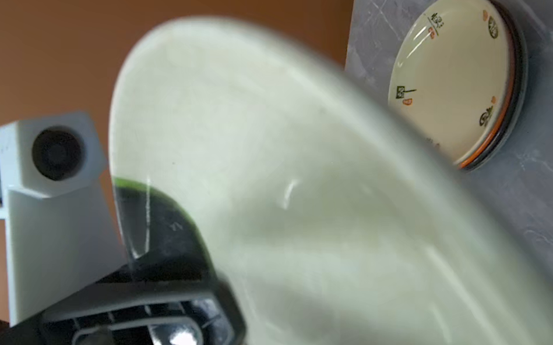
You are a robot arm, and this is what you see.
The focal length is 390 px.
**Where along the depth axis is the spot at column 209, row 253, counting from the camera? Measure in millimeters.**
It's 125 millimeters away.

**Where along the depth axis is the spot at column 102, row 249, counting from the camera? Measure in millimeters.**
It's 184 millimeters away.

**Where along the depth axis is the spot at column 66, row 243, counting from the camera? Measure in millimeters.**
It's 175 millimeters away.

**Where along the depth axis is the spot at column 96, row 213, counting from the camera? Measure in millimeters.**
It's 184 millimeters away.

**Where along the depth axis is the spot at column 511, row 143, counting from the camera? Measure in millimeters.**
It's 309 millimeters away.

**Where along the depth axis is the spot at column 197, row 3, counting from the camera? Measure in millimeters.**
It's 630 millimeters away.

